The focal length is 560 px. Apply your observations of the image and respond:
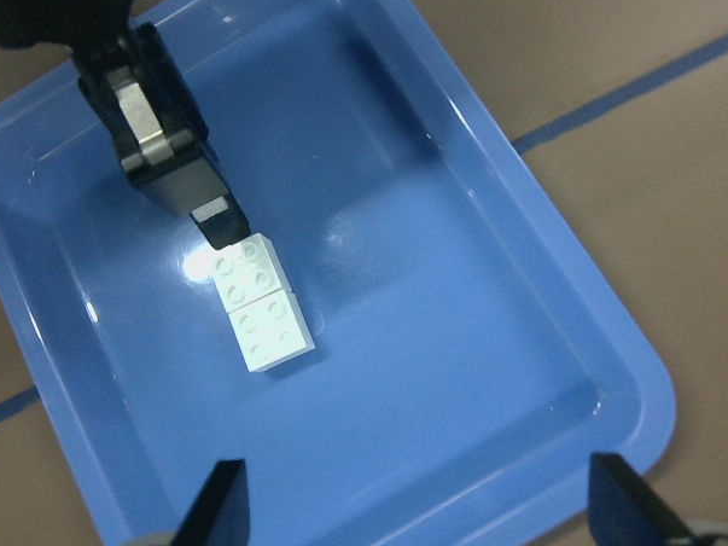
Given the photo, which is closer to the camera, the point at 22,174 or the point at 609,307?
the point at 609,307

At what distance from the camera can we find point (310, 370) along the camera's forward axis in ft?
0.98

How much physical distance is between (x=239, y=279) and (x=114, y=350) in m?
0.09

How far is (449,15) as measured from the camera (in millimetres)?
321

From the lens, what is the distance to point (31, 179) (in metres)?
0.34

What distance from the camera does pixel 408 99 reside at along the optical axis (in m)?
0.31

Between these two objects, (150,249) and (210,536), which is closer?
(210,536)

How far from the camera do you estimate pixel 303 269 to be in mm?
308

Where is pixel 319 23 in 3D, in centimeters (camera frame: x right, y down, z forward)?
(-2.6, -14.8, 33.2)

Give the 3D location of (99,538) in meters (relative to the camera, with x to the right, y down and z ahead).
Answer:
(-0.141, 0.141, 0.302)

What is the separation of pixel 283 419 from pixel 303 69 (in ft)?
0.65

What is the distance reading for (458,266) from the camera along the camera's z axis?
11.61 inches

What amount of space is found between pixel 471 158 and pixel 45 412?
0.895 ft

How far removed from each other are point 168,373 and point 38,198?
13.7 cm

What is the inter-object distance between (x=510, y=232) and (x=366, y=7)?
0.15 metres

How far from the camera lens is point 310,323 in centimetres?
30.3

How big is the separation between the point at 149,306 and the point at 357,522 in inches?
6.40

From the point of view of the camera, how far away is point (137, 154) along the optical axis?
196 millimetres

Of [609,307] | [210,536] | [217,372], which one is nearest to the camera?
[210,536]

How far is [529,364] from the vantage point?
11.07 inches

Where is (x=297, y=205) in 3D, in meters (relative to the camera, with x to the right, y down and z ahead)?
(-0.037, -0.038, 0.315)

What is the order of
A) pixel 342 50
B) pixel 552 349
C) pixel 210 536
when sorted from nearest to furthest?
pixel 210 536 < pixel 552 349 < pixel 342 50

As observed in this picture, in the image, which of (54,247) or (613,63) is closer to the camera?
(613,63)
